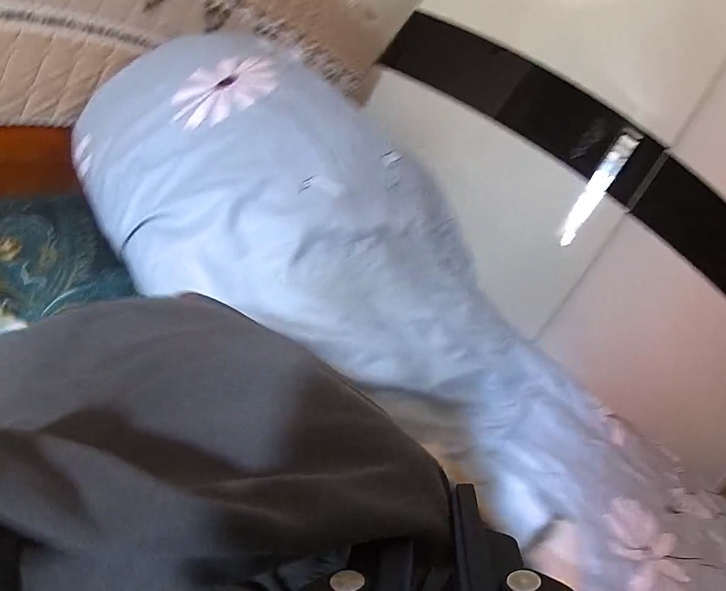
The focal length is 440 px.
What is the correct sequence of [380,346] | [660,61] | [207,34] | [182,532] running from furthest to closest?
[660,61] → [207,34] → [380,346] → [182,532]

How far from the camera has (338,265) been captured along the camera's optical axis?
1.583ft

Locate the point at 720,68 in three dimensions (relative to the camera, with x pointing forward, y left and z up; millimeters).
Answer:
(950, -1112, 845)

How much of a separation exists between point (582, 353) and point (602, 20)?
3.756ft

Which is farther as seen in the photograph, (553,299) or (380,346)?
(553,299)

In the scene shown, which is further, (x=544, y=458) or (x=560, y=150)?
(x=560, y=150)

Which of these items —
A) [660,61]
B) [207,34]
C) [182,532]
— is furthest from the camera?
[660,61]

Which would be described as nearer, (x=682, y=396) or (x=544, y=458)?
(x=544, y=458)

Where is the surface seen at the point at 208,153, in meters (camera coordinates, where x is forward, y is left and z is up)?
(0.459, 0.177, 0.165)

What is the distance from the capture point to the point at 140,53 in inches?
20.32

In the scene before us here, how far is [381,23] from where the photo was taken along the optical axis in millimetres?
1204

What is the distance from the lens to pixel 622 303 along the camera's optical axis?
120.3 centimetres

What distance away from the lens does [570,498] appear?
46.3 cm

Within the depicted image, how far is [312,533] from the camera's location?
80 millimetres

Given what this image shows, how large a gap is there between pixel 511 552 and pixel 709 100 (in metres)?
1.578

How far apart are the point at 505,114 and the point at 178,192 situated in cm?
113.3

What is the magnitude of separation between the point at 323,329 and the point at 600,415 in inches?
29.42

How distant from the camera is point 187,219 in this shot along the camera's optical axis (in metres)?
0.431

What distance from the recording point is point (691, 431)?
1135 millimetres

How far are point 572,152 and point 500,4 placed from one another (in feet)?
1.934

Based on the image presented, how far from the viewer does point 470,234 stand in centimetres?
134.0

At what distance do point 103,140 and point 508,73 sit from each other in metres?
1.206

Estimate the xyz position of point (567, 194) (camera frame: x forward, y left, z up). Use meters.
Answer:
(1.227, -0.611, 0.332)
